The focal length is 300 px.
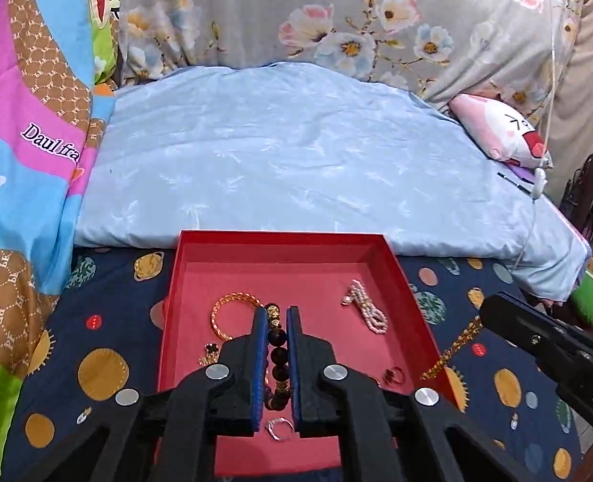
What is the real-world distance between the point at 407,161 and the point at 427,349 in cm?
45.2

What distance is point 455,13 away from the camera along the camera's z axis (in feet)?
2.321

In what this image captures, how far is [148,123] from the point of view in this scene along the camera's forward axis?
521 mm

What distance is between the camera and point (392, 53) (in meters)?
0.871

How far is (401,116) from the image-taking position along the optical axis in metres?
0.860

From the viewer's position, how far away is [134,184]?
1.189 ft

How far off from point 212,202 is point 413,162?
0.450 m

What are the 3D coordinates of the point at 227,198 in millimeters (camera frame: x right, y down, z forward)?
(-91, -56, 379)

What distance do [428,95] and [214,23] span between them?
0.833 meters

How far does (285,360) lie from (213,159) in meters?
0.401

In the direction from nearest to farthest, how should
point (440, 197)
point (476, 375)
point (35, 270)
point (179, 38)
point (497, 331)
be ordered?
point (497, 331) < point (35, 270) < point (476, 375) < point (440, 197) < point (179, 38)

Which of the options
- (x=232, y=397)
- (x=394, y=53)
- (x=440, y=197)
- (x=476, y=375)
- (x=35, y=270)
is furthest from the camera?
(x=394, y=53)

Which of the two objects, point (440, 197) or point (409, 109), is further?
point (409, 109)

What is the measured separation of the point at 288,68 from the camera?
89.2cm

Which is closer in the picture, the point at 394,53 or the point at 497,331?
the point at 497,331

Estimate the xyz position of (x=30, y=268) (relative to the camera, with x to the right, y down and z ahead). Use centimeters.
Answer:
(-27.9, 3.0, 21.6)

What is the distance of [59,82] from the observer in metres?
0.345

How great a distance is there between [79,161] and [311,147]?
1.346 ft

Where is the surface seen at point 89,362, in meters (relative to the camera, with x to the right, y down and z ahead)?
(-0.195, 0.118, 0.213)

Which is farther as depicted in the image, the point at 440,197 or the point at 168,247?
the point at 440,197

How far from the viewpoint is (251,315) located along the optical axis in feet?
0.962

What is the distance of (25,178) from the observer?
0.260 metres
